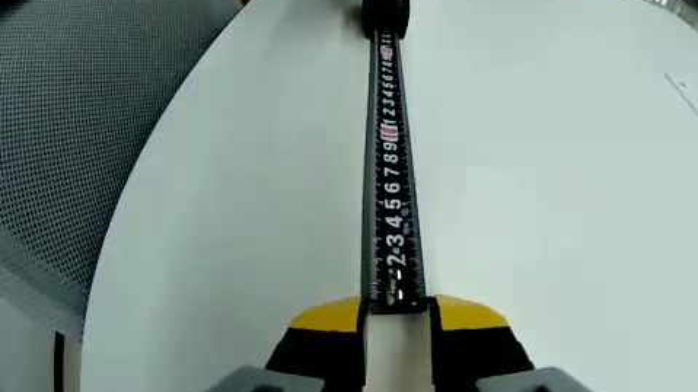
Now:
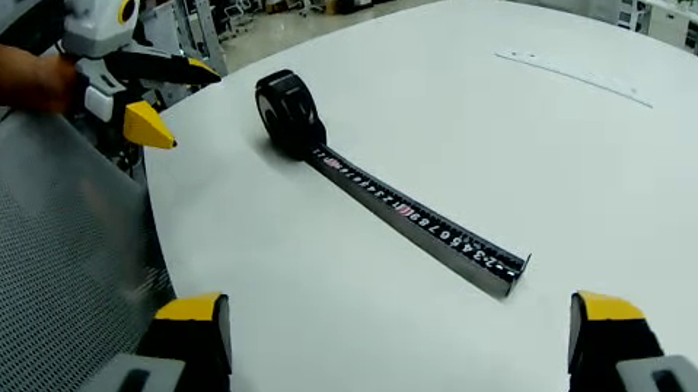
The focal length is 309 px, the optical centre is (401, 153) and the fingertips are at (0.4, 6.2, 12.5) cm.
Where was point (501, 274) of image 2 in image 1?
[389, 280]
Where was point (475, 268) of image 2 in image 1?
[376, 250]
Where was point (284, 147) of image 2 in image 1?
[366, 21]
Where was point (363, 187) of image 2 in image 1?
[384, 87]
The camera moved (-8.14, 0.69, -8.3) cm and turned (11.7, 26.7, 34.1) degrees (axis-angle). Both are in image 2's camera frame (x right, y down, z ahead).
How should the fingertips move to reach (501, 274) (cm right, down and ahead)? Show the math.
Match in image 1: (389, 280)
Lens distortion: large, but it has little effect on this depth
With the camera's turn undone = (389, 280) rotated by (-11.7, -26.7, -34.1) degrees = (345, 400)
Disparity in x = 345 - 501 = -156 px
Pixels from centre = 345 - 401 = -56 px
Depth = (focal length * move right - pixels from centre * move ahead) / disparity = (309 * (-8.14) - (-56) * (-8.3)) / (-156) = (-2515.26 - 464.8) / (-156) = -2980.06 / (-156) = 19.1 cm
Right of the camera ≈ 6.8 cm
Down from the camera ≈ 8.2 cm
Offset = (right, down, depth) - fingertips = (6.8, 8.2, 19.1) - (0.4, 6.2, 12.5) = (6.4, 2.0, 6.6) cm
Between the fingers? no
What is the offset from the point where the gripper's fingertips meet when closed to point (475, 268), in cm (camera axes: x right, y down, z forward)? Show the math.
Match in image 1: (376, 250)
Lens distortion: small
With the camera's turn undone = (376, 250) rotated by (-11.7, -26.7, -34.1) degrees = (311, 382)
Disparity in x = 311 - 475 = -164 px
Pixels from centre = 311 - 401 = -90 px
Depth = (focal length * move right - pixels from centre * move ahead) / disparity = (309 * (-8.14) - (-90) * (-8.3)) / (-164) = (-2515.26 - 747) / (-164) = -3262.26 / (-164) = 19.9 cm
Right of the camera ≈ 5.1 cm
Down from the camera ≈ 8.0 cm
Offset = (right, down, depth) - fingertips = (5.1, 8.0, 19.9) - (0.4, 6.2, 12.5) = (4.7, 1.8, 7.4) cm
Between the fingers? no
